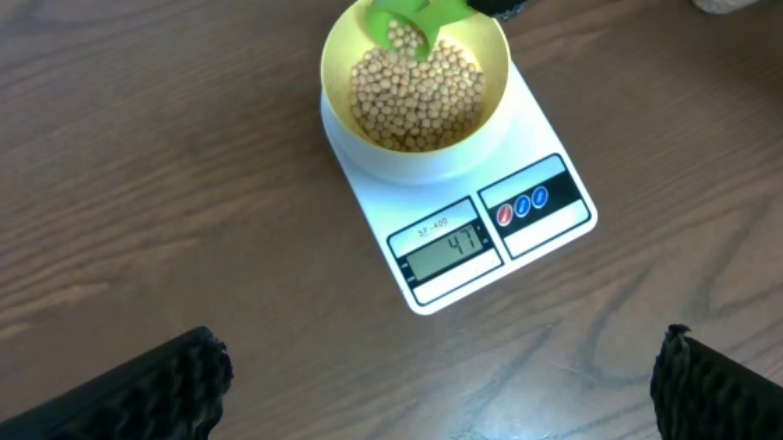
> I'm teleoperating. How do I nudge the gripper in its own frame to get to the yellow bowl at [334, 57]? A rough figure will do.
0.07 m to the left / 0.03 m up / 0.23 m forward.
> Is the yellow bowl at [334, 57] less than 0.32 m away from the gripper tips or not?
Yes.
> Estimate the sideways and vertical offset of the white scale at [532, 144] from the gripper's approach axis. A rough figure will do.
0.06 m to the right / 0.04 m down.
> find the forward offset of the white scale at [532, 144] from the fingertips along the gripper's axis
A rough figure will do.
Approx. 0.25 m.
